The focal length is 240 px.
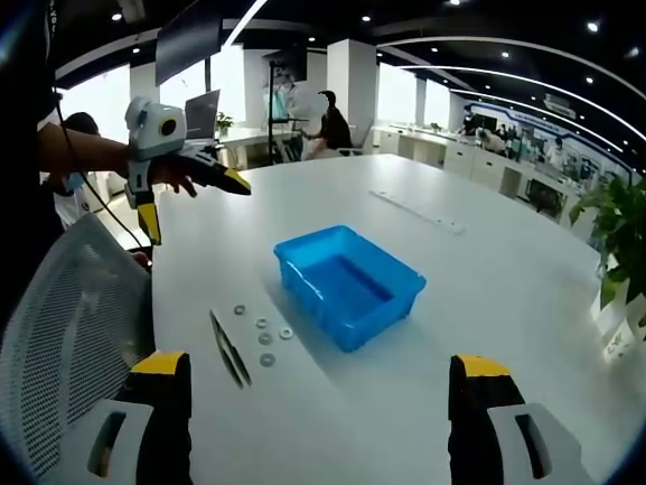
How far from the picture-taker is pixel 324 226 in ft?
1.564

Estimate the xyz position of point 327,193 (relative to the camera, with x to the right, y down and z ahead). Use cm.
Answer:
(1.2, -13.6, 64.5)

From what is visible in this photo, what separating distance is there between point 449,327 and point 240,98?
14.236 feet

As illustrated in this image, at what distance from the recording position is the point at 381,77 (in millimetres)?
3933

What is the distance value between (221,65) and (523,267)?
4567 mm

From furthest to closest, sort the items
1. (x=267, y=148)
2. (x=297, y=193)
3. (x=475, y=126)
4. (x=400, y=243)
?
(x=475, y=126) > (x=267, y=148) > (x=297, y=193) > (x=400, y=243)

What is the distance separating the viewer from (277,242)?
0.421m

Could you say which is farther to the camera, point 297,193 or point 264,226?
point 297,193

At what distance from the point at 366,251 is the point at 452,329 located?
0.161 meters

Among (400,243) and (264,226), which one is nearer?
(400,243)

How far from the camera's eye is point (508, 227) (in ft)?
1.682

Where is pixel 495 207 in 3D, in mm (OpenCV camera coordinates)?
(583, -124, 644)

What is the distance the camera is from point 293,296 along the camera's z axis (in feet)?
1.004

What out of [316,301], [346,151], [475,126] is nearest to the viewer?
[316,301]

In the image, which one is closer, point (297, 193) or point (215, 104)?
point (297, 193)

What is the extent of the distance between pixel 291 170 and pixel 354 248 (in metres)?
0.605

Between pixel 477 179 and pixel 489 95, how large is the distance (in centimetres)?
454.1

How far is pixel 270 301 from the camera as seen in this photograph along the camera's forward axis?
0.972 ft

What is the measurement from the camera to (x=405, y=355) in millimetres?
226

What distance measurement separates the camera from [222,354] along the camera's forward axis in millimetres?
221

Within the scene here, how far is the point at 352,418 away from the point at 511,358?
0.695 ft

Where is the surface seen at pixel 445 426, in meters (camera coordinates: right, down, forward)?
(0.114, 0.170, 0.149)

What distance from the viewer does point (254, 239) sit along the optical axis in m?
0.432
